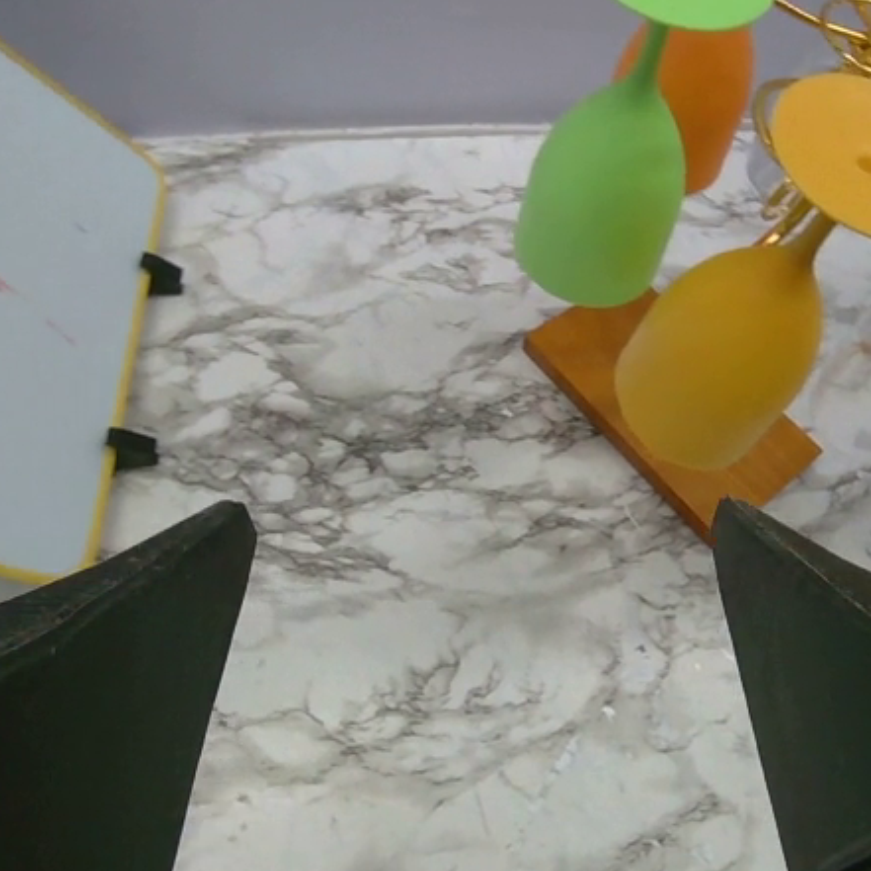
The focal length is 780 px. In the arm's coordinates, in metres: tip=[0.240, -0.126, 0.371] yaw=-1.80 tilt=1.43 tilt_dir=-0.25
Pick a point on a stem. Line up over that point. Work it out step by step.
Stem: pixel (654, 44)
Spot straight below the gripper: (415, 775)
Error right in the image ≈ 0.069 m
Error up in the image ≈ 0.236 m
Image right, in the arm's axes = (cos(yaw), sin(yaw)) = (cos(-1.80), sin(-1.80)) = (-0.227, -0.974)
Image up, in the arm's axes = (-sin(yaw), cos(yaw)) = (0.974, -0.227)
Move = error right × image right + error up × image up = 0.069 × (-0.227, -0.974) + 0.236 × (0.974, -0.227) = (0.214, -0.121) m
Target = tip + move = (0.240, -0.126) + (0.214, -0.121) = (0.454, -0.247) m
Distance to move = √(0.214² + (-0.121)²) = 0.246 m
Lined up before the move (within 0.02 m)? 0.246 ≥ 0.02, so no
